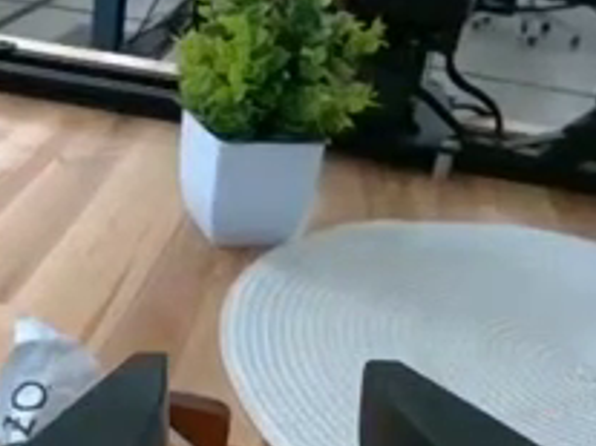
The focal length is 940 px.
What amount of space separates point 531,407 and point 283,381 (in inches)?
4.44

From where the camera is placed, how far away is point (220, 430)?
0.953 feet

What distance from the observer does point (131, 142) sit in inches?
27.60

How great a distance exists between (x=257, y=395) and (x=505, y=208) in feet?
1.09

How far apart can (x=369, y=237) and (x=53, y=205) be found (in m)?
0.20

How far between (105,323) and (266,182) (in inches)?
5.64

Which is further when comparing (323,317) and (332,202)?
(332,202)

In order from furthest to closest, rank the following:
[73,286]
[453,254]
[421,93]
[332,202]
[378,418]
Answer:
[421,93] > [332,202] > [453,254] > [73,286] > [378,418]

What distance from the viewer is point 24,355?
0.26 metres

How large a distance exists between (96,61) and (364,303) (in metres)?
0.43

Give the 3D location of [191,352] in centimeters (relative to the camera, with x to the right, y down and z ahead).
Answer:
(-5.1, 6.1, 43.5)

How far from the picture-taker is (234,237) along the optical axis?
55.7 centimetres

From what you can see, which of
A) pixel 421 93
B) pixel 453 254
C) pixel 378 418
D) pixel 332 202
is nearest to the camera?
pixel 378 418

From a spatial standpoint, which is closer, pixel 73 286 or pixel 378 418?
pixel 378 418

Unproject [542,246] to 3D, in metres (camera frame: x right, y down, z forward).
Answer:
(0.154, 0.015, 0.615)

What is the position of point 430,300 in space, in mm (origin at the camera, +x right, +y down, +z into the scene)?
(71, 43, 519)

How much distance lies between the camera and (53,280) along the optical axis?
481 mm

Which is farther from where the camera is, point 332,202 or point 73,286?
point 332,202

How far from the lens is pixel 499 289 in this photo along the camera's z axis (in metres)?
0.54

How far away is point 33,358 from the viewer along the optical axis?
0.26m

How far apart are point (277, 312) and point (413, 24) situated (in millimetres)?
315

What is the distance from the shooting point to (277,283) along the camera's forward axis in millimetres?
514

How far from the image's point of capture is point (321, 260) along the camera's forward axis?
549mm
